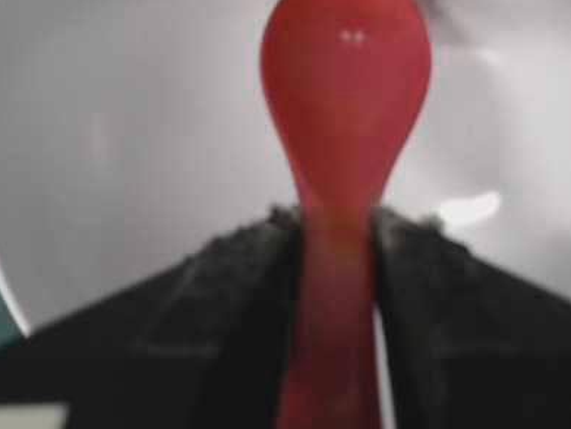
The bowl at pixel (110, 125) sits 23.4 centimeters from the camera.
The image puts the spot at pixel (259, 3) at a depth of 23.6 centimeters.
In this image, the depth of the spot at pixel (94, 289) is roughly 22.9 centimeters.
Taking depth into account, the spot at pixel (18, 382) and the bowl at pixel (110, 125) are 15.6 centimeters apart.
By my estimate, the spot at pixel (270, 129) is 24.6 centimeters from the camera.
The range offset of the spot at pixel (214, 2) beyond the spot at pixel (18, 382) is 15.0 centimeters.
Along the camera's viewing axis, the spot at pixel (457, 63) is 23.5 centimeters out.
